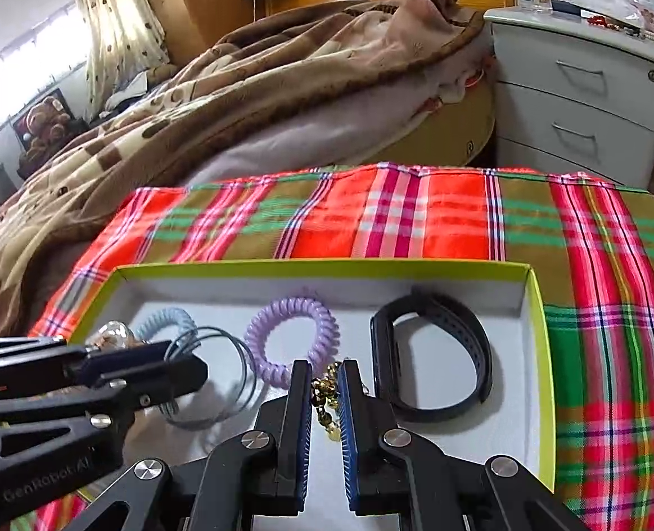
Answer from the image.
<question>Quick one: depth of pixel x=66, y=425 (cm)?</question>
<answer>Pixel x=66, y=425 sits about 7.8 centimetres away.</answer>
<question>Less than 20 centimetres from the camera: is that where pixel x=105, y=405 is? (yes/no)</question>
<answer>Yes</answer>
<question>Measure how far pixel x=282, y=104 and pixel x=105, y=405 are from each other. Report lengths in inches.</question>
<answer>approx 18.7 inches</answer>
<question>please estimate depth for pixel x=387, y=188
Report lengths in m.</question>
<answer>Approximately 0.242 metres.</answer>
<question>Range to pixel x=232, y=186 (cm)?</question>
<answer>About 32.5 centimetres.</answer>
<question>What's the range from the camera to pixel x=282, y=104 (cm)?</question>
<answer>47.5 centimetres, roughly.</answer>
